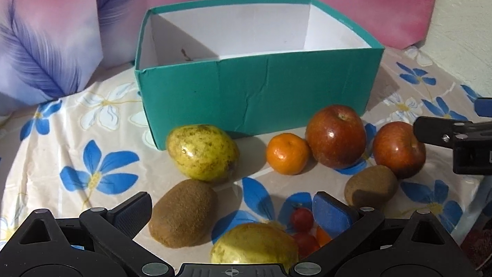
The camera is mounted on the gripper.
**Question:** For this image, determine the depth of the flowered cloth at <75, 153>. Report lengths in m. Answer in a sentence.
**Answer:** The flowered cloth at <75, 153> appears at a camera distance of 0.289 meters.

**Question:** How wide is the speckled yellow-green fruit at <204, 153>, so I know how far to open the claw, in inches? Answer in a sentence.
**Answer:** The estimated width of the speckled yellow-green fruit at <204, 153> is 2.7 inches.

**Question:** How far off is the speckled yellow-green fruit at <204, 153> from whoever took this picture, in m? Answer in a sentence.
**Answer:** Relative to the camera, the speckled yellow-green fruit at <204, 153> sits at a depth of 0.223 meters.

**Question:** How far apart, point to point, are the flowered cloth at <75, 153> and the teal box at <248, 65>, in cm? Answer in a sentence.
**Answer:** Measured in 3D, the distance from the flowered cloth at <75, 153> to the teal box at <248, 65> is 24.0 centimeters.

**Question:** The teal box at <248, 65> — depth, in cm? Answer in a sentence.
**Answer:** The range from the camera to the teal box at <248, 65> is 23.1 centimeters.

